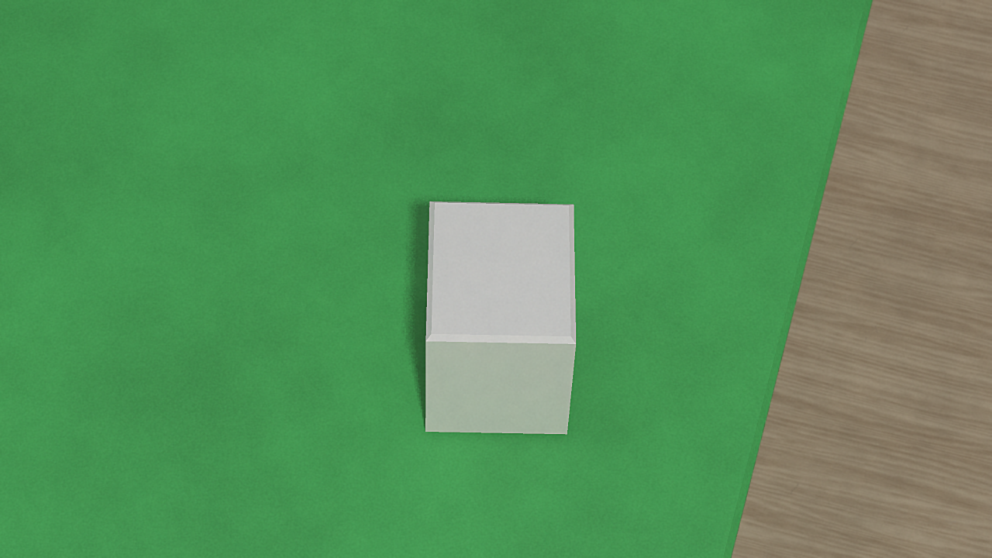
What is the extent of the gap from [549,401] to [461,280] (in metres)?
0.044

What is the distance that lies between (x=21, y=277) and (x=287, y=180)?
0.085 metres

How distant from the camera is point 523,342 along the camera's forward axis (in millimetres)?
626

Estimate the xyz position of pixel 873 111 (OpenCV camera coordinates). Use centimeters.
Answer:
(26.5, -11.8, 164.4)

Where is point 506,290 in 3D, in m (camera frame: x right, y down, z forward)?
(0.003, 0.003, 0.634)

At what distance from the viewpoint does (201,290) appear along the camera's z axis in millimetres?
691

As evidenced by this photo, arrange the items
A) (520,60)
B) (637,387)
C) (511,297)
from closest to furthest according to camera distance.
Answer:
(511,297), (637,387), (520,60)

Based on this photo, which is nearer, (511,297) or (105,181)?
(511,297)

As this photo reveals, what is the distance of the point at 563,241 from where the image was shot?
64.3 centimetres

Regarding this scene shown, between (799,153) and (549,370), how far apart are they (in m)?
0.135

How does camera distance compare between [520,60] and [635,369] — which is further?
[520,60]

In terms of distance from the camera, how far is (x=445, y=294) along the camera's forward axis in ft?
2.074

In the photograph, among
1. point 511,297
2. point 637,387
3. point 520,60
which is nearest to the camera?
point 511,297

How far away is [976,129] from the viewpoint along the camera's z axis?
5.370ft

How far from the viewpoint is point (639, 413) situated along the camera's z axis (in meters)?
0.671

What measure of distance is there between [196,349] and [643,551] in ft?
0.468

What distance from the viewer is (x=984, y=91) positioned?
1657 millimetres

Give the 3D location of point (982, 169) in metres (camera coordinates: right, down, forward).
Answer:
(0.335, -0.076, 1.617)

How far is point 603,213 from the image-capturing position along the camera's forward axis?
0.711m

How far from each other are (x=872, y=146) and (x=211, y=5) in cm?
94.1

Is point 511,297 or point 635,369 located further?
point 635,369

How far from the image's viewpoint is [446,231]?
2.114ft

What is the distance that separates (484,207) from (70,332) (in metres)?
0.130
